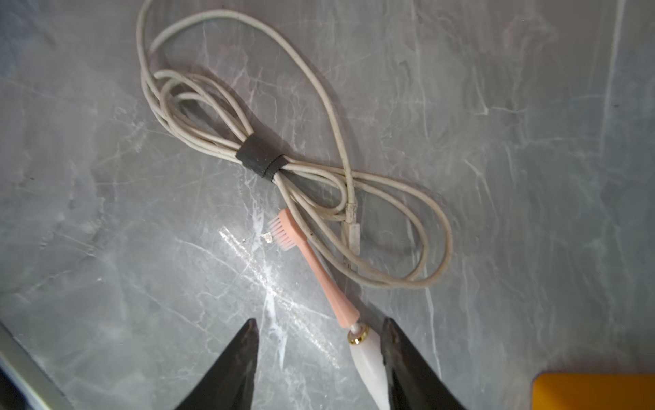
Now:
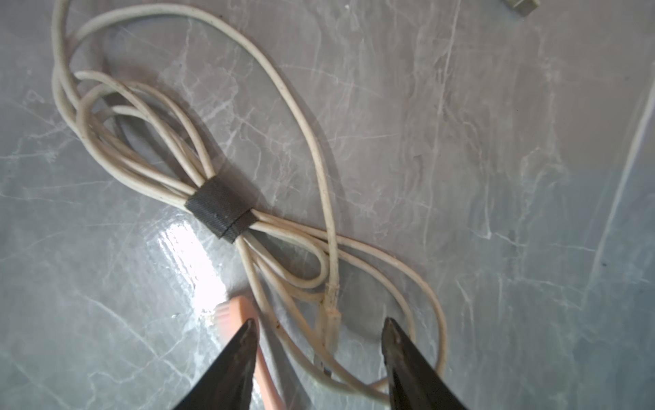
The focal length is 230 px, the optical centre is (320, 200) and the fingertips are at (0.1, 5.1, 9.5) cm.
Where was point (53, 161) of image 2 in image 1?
[140, 151]
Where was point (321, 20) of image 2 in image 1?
out of view
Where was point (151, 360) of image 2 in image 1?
[235, 278]
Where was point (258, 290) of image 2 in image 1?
[296, 214]
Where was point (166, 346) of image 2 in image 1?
[243, 265]
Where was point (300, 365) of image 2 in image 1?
[339, 266]
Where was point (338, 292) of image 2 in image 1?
[356, 208]
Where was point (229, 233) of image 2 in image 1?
[268, 173]
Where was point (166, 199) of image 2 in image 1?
[221, 153]
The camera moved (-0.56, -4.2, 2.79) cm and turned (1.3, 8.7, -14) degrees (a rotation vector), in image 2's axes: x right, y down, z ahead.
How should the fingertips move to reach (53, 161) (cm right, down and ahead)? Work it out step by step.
In image 1: (140, 151)
Lens distortion: small
Corrected for the turn = (140, 151) rotated by (-1.3, -8.7, 14) degrees = (98, 98)
Parallax in y = 98 − 161 = -63 px
Pixels from centre = 98 − 200 = -102 px
Depth = (focal length × move down − pixels from centre × move ahead) ÷ parallax = (230 × (-4.2) − (-102) × 2.79) ÷ (-63) = (-966 − (-284.58)) ÷ (-63) = -681.42 ÷ (-63) = 10.8 cm
Right of the camera = (x − centre x) × depth ÷ focal length = (53 − 320) × 10.8 ÷ 230 = -12.5 cm
Down from the camera = (y − centre y) × depth ÷ focal length = (161 − 200) × 10.8 ÷ 230 = -1.8 cm
From the fingertips = (right, down, depth) − fingertips = (-12.5, -1.8, 10.8) − (0.1, 5.1, 9.5) = (-12.6, -6.9, 1.3) cm
If I closed now, would that point be between the fingertips? no
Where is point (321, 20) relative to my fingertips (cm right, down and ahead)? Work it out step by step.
In image 1: out of view, so can't triangulate
Depth ≈ 11.5 cm
Right of the camera ≈ 0.1 cm
Down from the camera ≈ -8.4 cm
From the fingertips = (right, down, depth) − fingertips = (0.1, -8.4, 11.5) − (0.1, 5.1, 9.5) = (0.0, -13.5, 2.0) cm
If I closed now, would that point be between the fingertips? no
